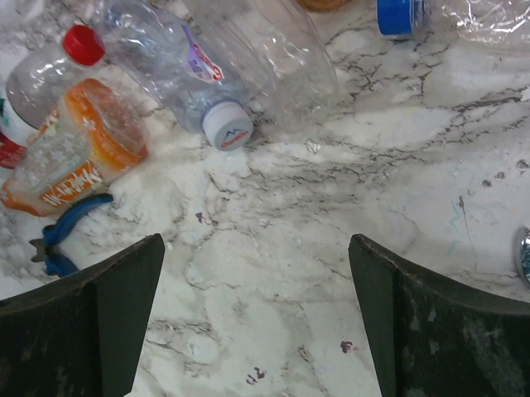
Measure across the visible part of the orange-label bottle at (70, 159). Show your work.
Real span: about 7.6 cm
Edges: (40, 129), (100, 189)
Apparent span = sqrt((100 - 40)^2 + (189 - 129)^2) = 85 px
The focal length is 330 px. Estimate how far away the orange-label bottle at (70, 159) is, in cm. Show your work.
Distance = focal length * real span / apparent span = 330 * 7.6 / 85 = 29.5 cm
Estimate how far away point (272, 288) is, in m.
0.249
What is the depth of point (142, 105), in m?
0.305
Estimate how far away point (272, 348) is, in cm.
25.1
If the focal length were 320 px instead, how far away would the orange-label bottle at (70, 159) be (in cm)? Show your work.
Distance = focal length * real span / apparent span = 320 * 7.6 / 85 = 28.6 cm
